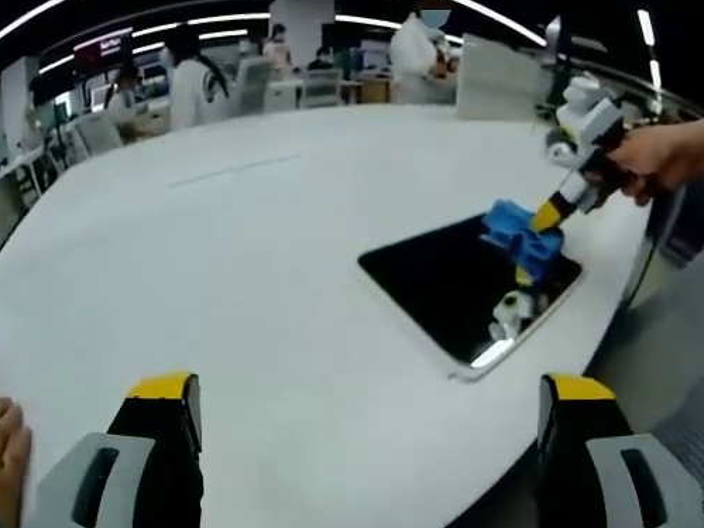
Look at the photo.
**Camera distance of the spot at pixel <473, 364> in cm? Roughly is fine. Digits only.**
20

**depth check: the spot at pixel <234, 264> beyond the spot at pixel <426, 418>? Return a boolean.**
true

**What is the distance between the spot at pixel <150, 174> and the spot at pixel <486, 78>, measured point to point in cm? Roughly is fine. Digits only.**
127

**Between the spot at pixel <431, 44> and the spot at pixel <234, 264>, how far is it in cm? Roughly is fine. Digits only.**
174

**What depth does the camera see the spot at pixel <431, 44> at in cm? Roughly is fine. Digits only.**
134

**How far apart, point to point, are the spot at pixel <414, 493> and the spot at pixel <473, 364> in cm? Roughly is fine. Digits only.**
11

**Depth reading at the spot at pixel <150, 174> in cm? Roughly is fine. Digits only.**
53

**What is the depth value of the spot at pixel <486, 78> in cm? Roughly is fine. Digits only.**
100

